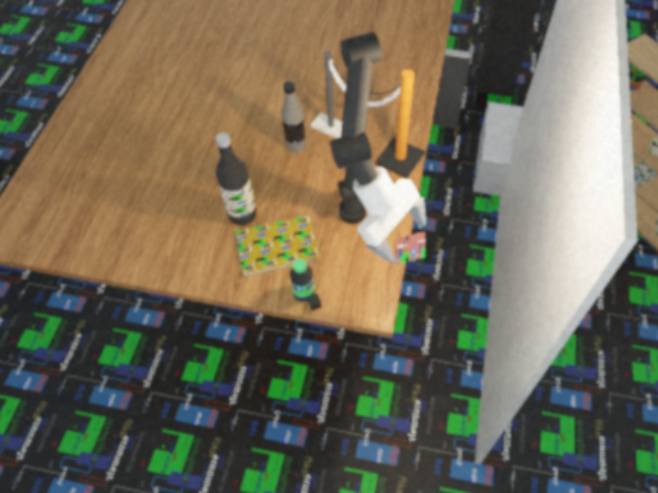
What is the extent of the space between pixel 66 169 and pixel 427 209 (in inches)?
61.99

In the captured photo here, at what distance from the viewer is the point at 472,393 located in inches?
92.89

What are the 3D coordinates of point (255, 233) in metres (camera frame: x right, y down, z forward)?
(-0.191, -0.034, 1.627)

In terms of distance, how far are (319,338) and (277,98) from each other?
1025 mm

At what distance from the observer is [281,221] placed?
1.646m

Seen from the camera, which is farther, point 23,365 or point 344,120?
point 23,365

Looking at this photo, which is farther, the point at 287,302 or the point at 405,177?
the point at 405,177

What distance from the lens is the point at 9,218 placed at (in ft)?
5.563

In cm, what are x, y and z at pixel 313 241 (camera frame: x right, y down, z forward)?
(-4.1, -1.4, 160.8)

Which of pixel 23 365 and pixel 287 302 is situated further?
pixel 23 365

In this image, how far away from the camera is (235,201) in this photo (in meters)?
1.565

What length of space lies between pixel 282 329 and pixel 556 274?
136.0cm

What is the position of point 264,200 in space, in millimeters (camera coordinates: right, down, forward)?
(-175, -126, 1698)

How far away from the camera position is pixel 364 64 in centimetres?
112.4

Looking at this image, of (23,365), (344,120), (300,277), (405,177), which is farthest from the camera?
(23,365)

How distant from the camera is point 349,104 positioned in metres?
1.121

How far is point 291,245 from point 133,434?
1180 mm

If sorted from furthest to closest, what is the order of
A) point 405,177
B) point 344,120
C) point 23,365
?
point 23,365, point 405,177, point 344,120

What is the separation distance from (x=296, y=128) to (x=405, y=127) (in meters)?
0.300

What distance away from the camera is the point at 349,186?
60.05 inches

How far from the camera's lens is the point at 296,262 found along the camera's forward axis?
4.695ft

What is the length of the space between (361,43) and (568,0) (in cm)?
106.8

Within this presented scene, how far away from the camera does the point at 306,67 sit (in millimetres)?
1970
